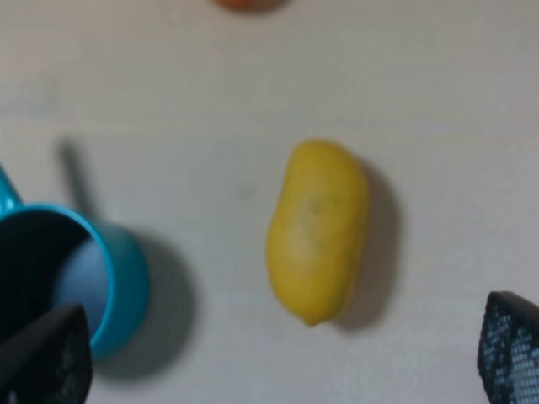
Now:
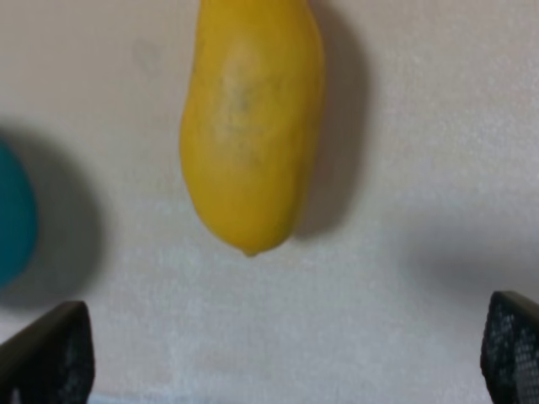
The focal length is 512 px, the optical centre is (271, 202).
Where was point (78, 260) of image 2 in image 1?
[172, 337]
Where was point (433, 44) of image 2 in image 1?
[445, 192]
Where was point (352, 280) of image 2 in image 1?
[387, 371]
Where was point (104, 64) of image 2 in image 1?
[219, 193]
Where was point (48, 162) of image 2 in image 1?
[167, 258]
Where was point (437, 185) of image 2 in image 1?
[454, 294]
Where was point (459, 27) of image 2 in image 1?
[463, 183]
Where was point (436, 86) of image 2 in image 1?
[449, 221]
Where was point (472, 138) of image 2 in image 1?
[478, 260]
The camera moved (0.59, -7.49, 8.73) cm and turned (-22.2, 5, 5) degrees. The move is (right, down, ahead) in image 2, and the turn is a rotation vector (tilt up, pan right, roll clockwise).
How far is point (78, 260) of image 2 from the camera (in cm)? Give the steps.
Match in image 1: (172, 337)
Lens distortion: small
Corrected for the turn = (172, 337) rotated by (22.2, -5, -5) degrees = (131, 146)
Shift in y = 146 - 260 = -114 px
Pixels from centre = 146 - 202 = -56 px
Depth = (focal length · move down - pixels from centre · move ahead) / shift = (512 · (-7.49) - (-56) · 8.73) / (-114) = (-3834.88 - (-488.88)) / (-114) = -3346 / (-114) = 29.4 cm
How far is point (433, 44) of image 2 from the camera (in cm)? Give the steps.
Match in image 1: (445, 192)
Lens distortion: small
Corrected for the turn = (445, 192) rotated by (22.2, -5, -5) degrees = (399, -30)
Shift in y = -30 - 44 = -74 px
Pixels from centre = -30 - 202 = -232 px
Depth = (focal length · move down - pixels from centre · move ahead) / shift = (512 · (-7.49) - (-232) · 8.73) / (-74) = (-3834.88 - (-2025.36)) / (-74) = -1809.52 / (-74) = 24.5 cm
